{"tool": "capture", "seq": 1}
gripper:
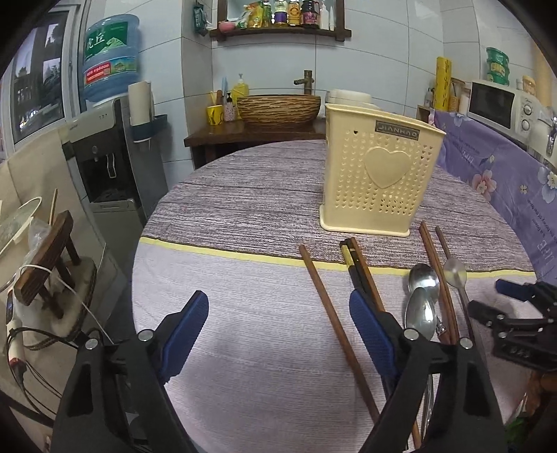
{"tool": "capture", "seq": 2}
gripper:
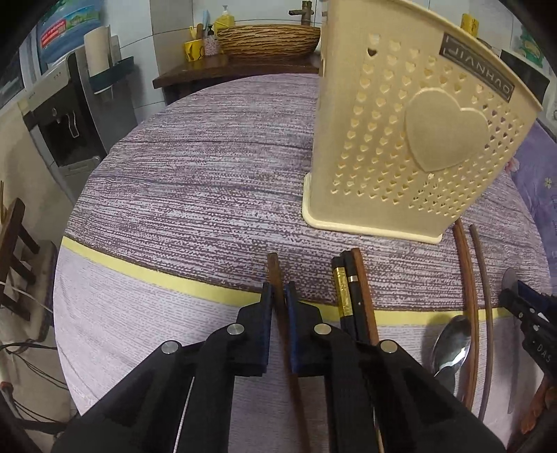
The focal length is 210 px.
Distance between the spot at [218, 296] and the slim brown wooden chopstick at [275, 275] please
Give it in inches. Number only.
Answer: 1.5
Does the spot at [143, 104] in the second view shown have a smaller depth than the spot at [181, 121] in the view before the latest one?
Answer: Yes.
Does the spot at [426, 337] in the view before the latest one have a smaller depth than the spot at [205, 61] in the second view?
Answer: Yes.
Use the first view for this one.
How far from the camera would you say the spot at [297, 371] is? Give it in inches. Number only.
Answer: 5.5
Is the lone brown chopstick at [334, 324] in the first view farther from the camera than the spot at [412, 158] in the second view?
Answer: Yes.
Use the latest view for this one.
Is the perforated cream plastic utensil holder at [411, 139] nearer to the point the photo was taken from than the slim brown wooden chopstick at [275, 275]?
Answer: Yes.
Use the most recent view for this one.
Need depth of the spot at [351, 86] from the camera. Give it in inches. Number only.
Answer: 2.8
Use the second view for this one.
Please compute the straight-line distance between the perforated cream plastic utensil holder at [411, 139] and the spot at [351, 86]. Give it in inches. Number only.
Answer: 1.6
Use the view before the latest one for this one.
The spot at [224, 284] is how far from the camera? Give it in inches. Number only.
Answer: 8.2
